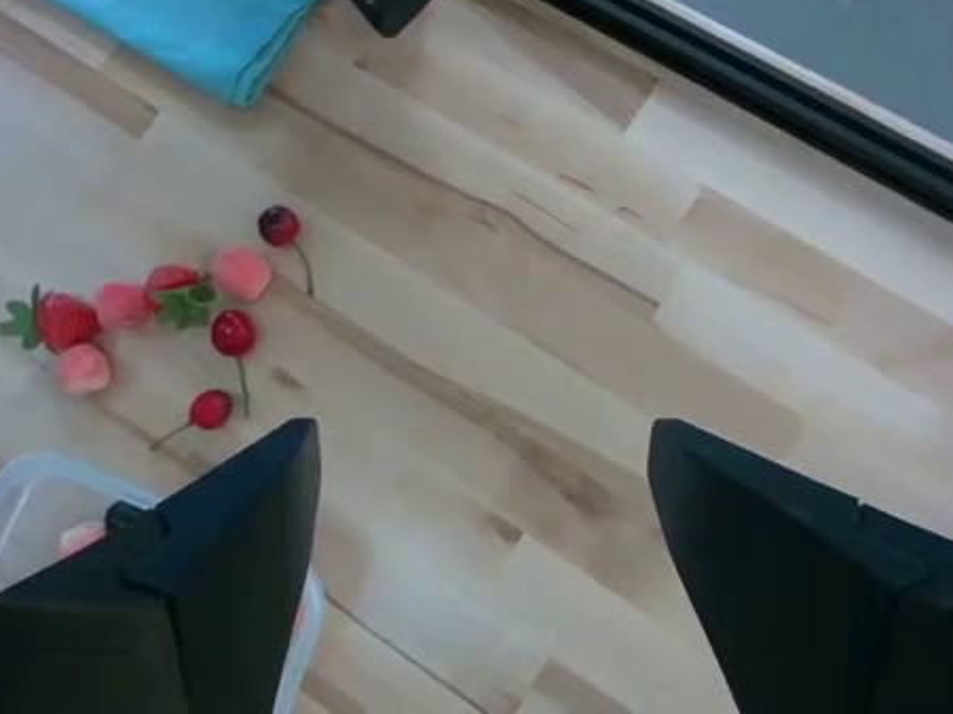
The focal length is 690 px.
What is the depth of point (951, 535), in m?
0.351
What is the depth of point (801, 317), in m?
0.376
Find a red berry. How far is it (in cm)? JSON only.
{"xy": [68, 320], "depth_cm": 38.1}
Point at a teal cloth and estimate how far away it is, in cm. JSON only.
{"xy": [210, 9], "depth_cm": 42.6}
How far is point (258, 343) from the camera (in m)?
0.394
